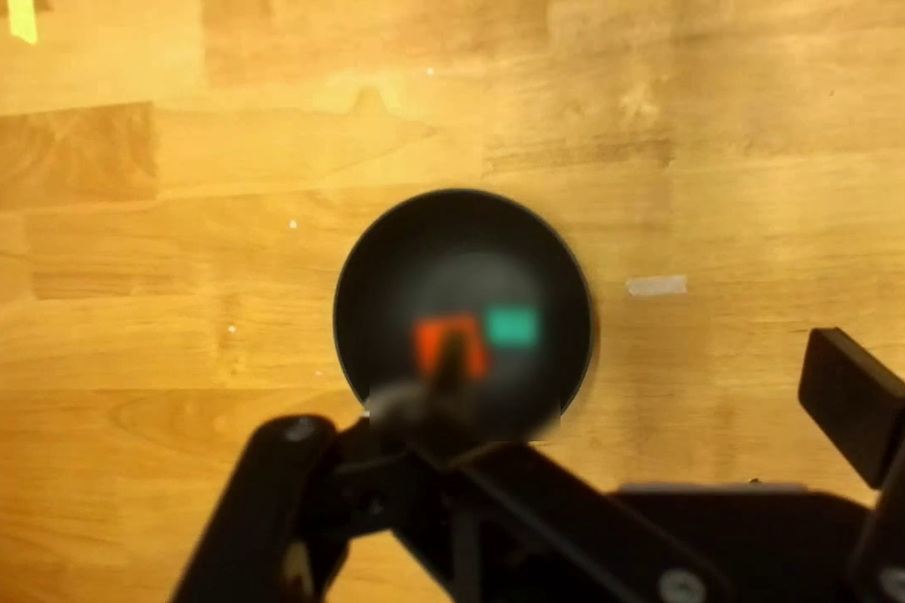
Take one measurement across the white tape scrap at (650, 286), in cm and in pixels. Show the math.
True size: about 4.0 cm
Opposite edges: (627, 288), (686, 284)
Apparent size = sqrt((686 - 627)^2 + (288 - 284)^2) = 59 px
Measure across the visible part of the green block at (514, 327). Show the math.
True size: about 3.9 cm
Opposite edges: (485, 327), (539, 327)
Apparent size = 539 - 485 = 54 px
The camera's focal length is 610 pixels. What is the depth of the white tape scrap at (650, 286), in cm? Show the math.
Depth = focal length * true size / apparent size = 610 * 4.0 / 59 = 41.4 cm
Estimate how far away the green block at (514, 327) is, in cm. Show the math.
Depth = focal length * true size / apparent size = 610 * 3.9 / 54 = 44.1 cm
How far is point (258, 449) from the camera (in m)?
0.101
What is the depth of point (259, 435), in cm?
10.5
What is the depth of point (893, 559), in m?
0.072
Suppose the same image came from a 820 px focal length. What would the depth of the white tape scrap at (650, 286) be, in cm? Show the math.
Depth = focal length * true size / apparent size = 820 * 4.0 / 59 = 55.6 cm
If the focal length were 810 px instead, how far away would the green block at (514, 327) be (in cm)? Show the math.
Depth = focal length * true size / apparent size = 810 * 3.9 / 54 = 58.5 cm
